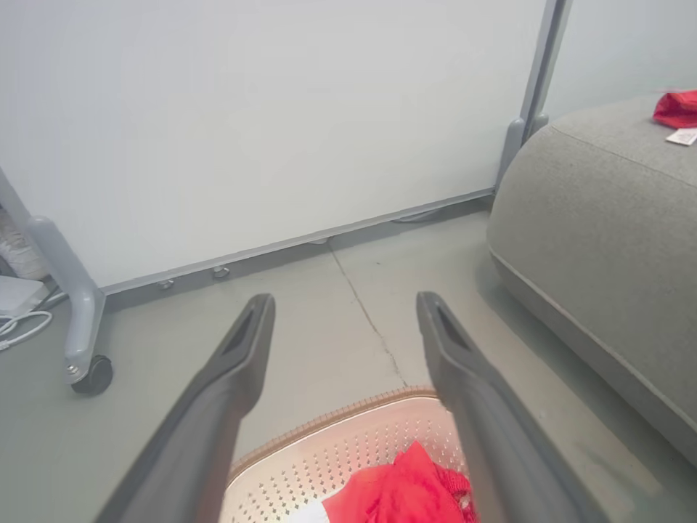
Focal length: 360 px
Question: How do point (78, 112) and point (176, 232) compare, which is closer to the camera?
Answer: Looks like point (78, 112).

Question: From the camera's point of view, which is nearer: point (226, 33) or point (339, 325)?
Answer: Pretty sure it's point (226, 33).

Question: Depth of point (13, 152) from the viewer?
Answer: About 0.500m.

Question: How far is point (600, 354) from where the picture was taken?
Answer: Roughly 0.467m from the viewpoint.

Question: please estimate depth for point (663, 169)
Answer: Depth: 0.374m.

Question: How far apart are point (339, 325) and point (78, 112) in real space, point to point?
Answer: They're about 0.527m apart.

